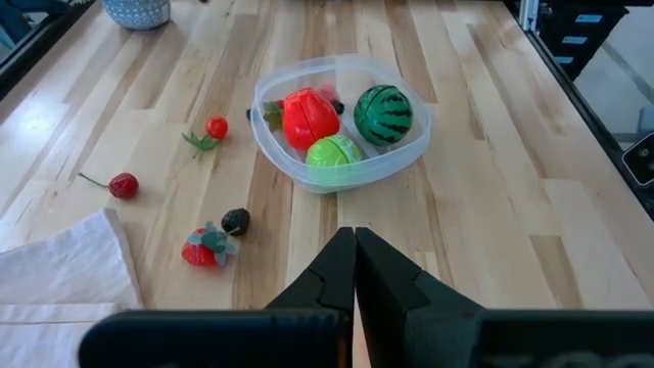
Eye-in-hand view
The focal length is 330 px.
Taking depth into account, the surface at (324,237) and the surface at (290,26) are 15.4 inches apart.
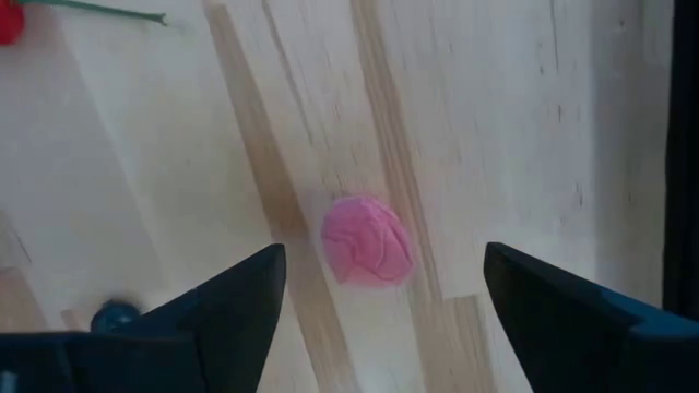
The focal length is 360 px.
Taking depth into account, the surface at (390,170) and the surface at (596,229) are 3.0 inches apart.
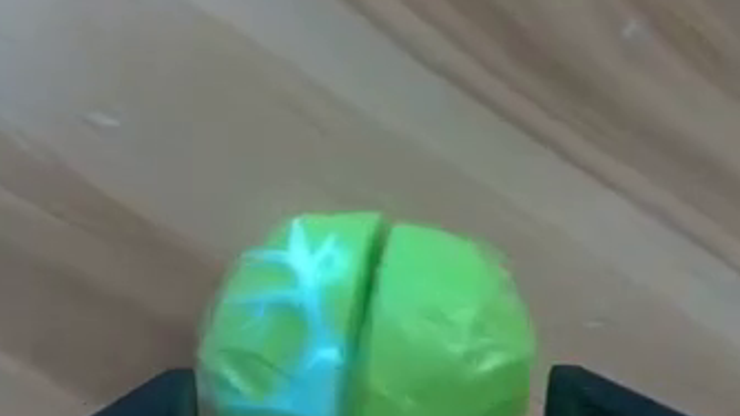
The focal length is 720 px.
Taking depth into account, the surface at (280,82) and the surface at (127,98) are 1.1 inches apart.
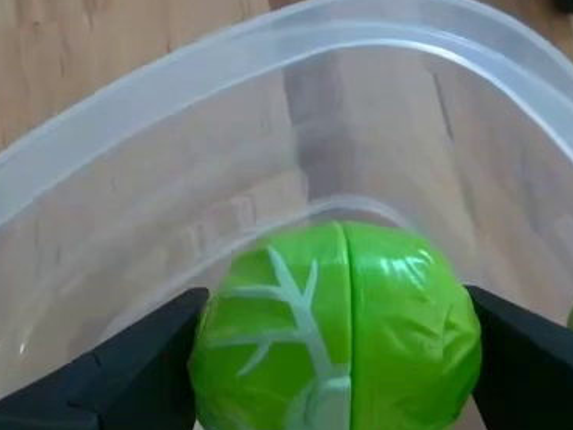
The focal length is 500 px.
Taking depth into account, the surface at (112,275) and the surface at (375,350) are 3.5 inches apart.
